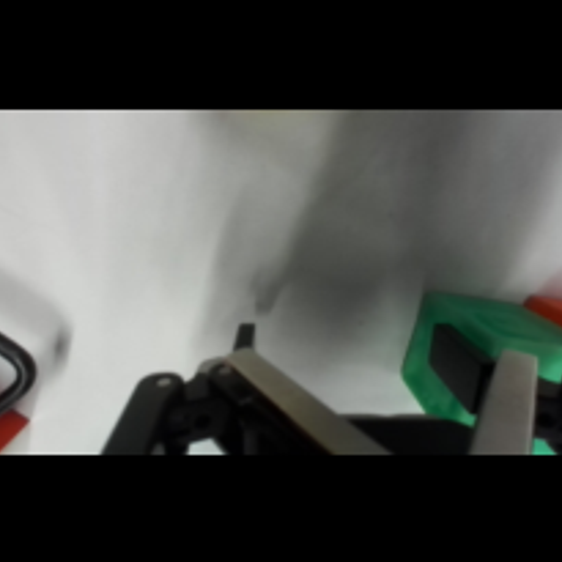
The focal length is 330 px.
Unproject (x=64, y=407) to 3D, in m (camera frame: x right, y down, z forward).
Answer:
(-0.127, 0.074, 0.192)

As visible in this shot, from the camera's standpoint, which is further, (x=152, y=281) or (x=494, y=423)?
(x=152, y=281)

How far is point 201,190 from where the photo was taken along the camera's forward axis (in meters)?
0.16

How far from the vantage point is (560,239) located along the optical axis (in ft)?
0.55

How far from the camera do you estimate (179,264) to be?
6.68 inches

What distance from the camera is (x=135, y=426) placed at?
0.263ft

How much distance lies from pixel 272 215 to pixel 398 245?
6.5 centimetres

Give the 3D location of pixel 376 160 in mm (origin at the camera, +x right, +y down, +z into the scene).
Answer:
(45, -57, 157)

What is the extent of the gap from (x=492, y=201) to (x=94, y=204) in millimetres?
193

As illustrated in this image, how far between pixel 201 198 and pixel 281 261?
0.05 m

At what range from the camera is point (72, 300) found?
175 millimetres

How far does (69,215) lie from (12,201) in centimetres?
2.8

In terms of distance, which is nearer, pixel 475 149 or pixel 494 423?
pixel 494 423

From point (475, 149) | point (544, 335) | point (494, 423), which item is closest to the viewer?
point (494, 423)

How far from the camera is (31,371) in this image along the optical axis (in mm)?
154

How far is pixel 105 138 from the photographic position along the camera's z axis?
0.504ft

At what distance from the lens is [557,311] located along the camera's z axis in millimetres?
158

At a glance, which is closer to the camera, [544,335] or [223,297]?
[544,335]

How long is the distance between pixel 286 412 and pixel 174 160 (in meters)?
0.13

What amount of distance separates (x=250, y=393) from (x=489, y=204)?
14.7cm

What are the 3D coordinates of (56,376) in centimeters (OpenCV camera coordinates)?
(-12.8, 5.5, 18.7)

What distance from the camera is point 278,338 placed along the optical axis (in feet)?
0.59

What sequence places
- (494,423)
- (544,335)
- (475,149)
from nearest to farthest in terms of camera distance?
(494,423) < (544,335) < (475,149)
